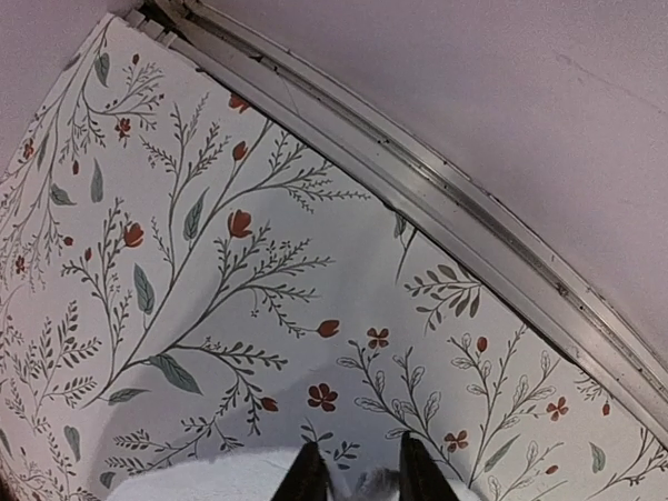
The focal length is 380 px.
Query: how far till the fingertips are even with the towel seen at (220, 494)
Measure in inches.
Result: approximately 2.2 inches
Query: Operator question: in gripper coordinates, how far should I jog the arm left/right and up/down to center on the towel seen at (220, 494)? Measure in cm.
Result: left: 8.9 centimetres; down: 13.5 centimetres
